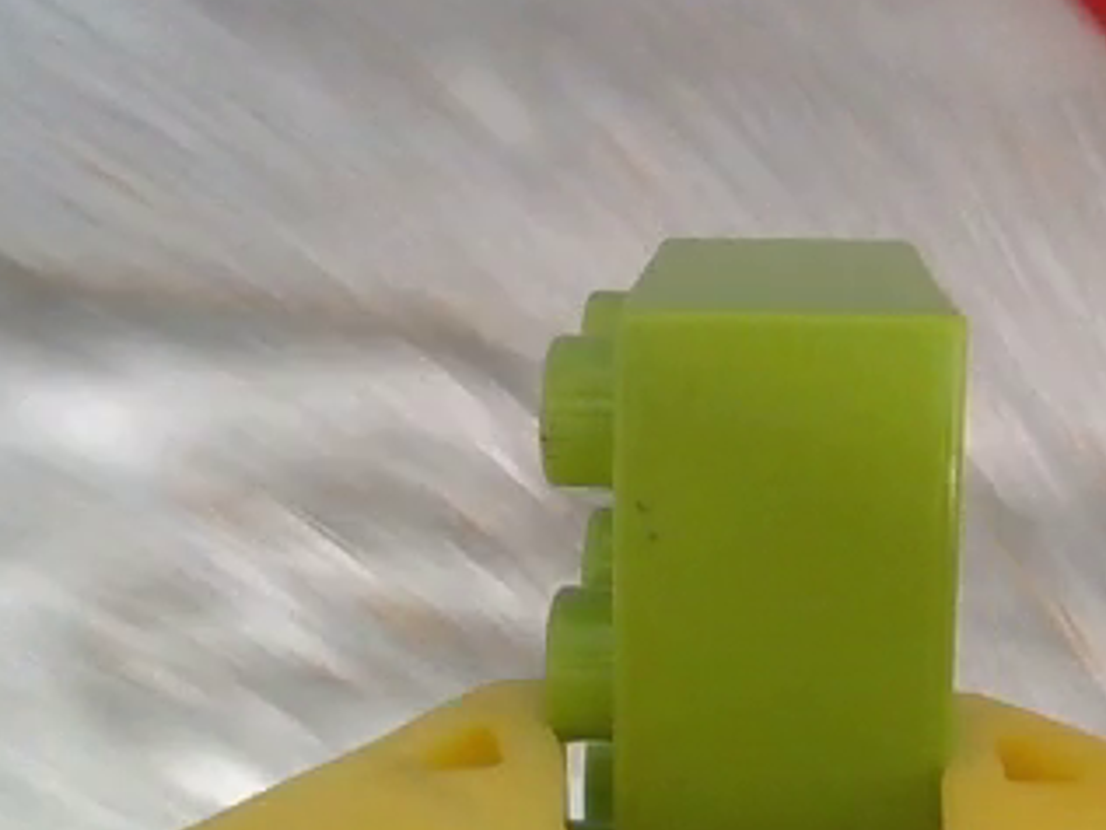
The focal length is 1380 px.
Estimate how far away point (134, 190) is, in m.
0.227
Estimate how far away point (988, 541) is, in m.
0.225
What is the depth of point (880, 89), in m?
0.239
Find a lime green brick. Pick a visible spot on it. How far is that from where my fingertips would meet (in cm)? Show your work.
Where the fingertips would meet: pixel (750, 778), depth ≈ 9.3 cm
Lime green brick: pixel (764, 400), depth ≈ 7.5 cm
Forward = object depth - fingertip depth = 7.5 - 9.3 = -1.8 cm
Right of the fingertips ≈ 0.1 cm
Down from the fingertips ≈ -2.7 cm
Total distance = √(forward² + right² + down²) = √((-1.8)² + 0.1² + (-2.7)²) = 3.2 cm
